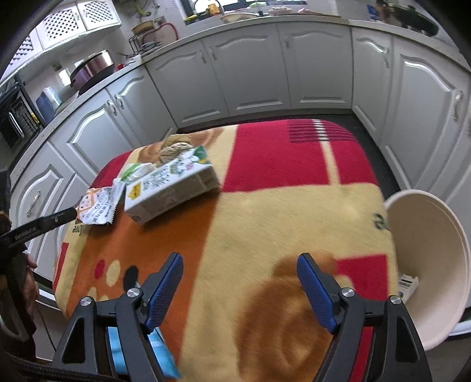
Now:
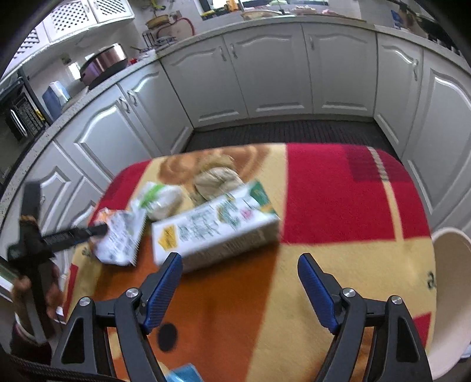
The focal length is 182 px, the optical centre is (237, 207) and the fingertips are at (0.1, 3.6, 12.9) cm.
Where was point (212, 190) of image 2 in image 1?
[171, 158]
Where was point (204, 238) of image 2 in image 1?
[158, 185]
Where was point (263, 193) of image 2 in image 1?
[204, 152]
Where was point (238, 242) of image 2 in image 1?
[183, 187]
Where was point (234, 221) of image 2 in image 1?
[180, 171]
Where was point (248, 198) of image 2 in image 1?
[192, 156]
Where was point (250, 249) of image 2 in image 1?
[195, 196]
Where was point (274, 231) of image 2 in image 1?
[214, 182]
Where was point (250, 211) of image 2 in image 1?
[192, 163]
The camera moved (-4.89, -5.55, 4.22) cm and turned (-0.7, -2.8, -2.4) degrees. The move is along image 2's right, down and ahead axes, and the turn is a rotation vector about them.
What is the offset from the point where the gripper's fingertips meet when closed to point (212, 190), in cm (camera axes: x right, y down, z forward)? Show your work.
In image 1: (171, 158)
Lens distortion: too large to triangulate
Depth ~ 18.8 cm
Right of the camera = (x - centre x) * depth / focal length = (212 - 237) * 18.8 / 182 = -2.6 cm
Down from the camera = (y - centre y) * depth / focal length = (190 - 207) * 18.8 / 182 = -1.8 cm
From the fingertips = (right, down, depth) - fingertips = (-2.6, -1.8, 18.8) - (0.1, 3.6, 12.9) = (-2.7, -5.4, 5.9) cm
Between the fingers? no
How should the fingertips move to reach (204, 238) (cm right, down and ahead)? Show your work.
In image 1: (158, 185)
Lens distortion: small
Corrected for the turn = (158, 185) rotated by (0.7, 2.8, 2.4) degrees = (169, 180)
Shift in y = 180 - 238 = -58 px
Pixels from centre = 180 - 207 = -27 px
Depth = (focal length * move down - pixels from centre * move ahead) / shift = (182 * (-5.55) - (-27) * 4.22) / (-58) = (-1010.1 - (-113.94)) / (-58) = -896.16 / (-58) = 15.5 cm
Right of the camera = (x - centre x) * depth / focal length = (204 - 237) * 15.5 / 182 = -2.8 cm
Down from the camera = (y - centre y) * depth / focal length = (238 - 207) * 15.5 / 182 = 2.6 cm
From the fingertips = (right, down, depth) - fingertips = (-2.8, 2.6, 15.5) - (0.1, 3.6, 12.9) = (-2.9, -1.0, 2.6) cm
Between the fingers? no
